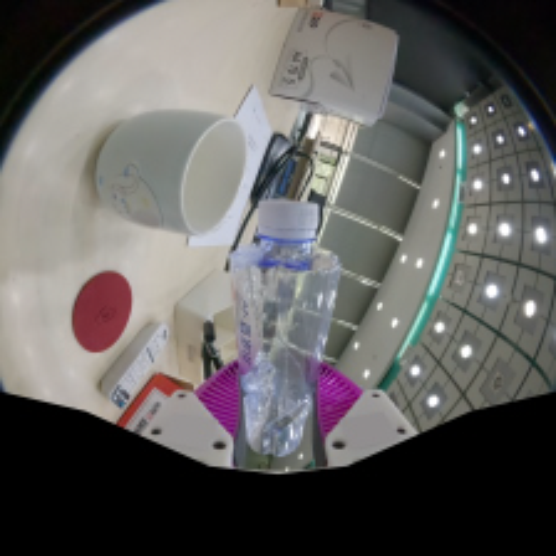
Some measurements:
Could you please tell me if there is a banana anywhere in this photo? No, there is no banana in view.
Looking at this photo, would you say the small box seen at [142, 368] is nearer to the camera than point [351, 137]? yes
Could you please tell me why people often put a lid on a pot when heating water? A lid keeps heat in, so the water boils faster.
Looking at this photo, would you say the white cup seen at [179, 170] is nearer to the camera than the red round disc seen at [112, 309]? yes
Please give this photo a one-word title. Gripped
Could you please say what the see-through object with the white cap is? A clear plastic bottle
